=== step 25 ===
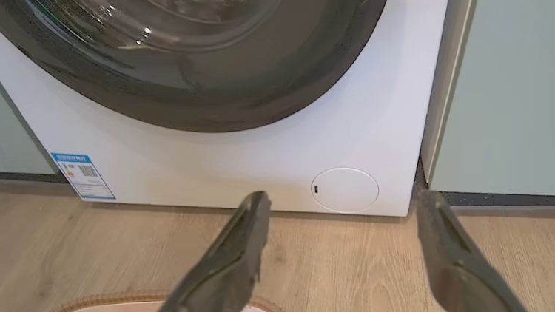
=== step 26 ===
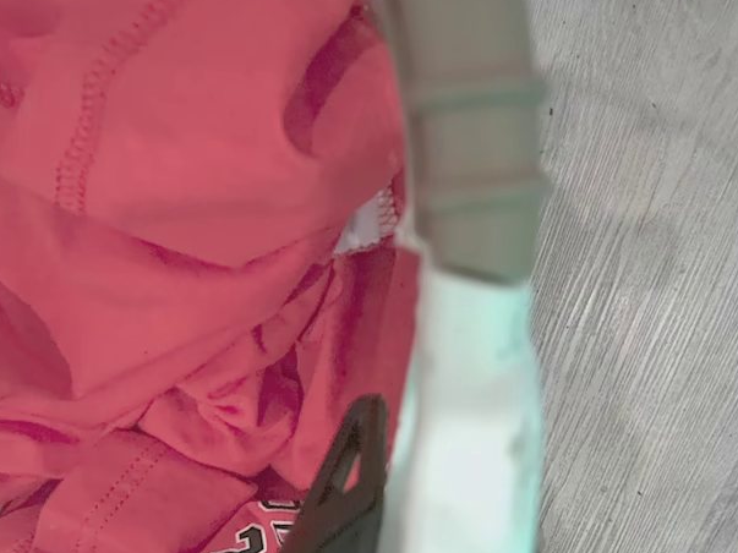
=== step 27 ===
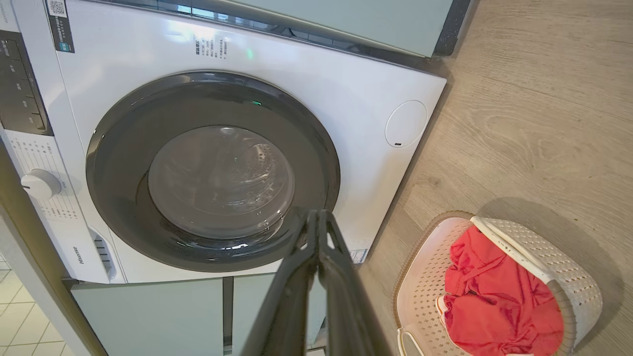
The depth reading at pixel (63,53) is 362 mm.
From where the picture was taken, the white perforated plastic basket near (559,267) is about 288 mm away.
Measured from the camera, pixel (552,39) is 380 mm away.
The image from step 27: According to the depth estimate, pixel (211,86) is 394 mm from the camera.
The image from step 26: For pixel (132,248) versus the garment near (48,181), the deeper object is pixel (132,248).
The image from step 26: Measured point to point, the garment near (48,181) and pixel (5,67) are 27 mm apart.
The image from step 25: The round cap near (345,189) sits 604 mm from the camera.
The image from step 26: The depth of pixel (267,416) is 186 mm.
